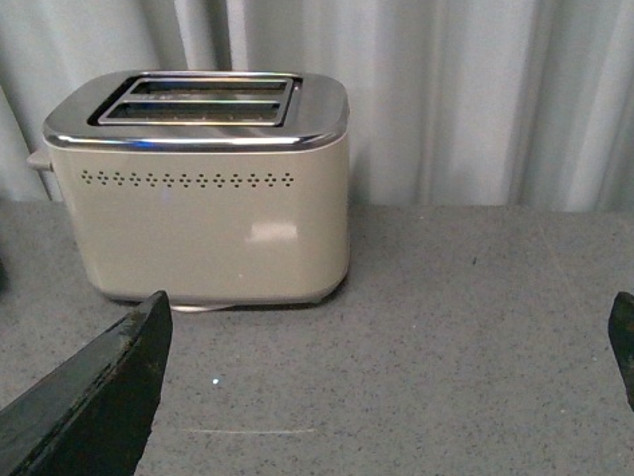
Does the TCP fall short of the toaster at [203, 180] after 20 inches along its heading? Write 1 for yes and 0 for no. 0
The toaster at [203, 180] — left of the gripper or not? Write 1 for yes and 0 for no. 1
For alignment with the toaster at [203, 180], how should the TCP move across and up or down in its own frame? 4.4 inches to the left, 5.3 inches down
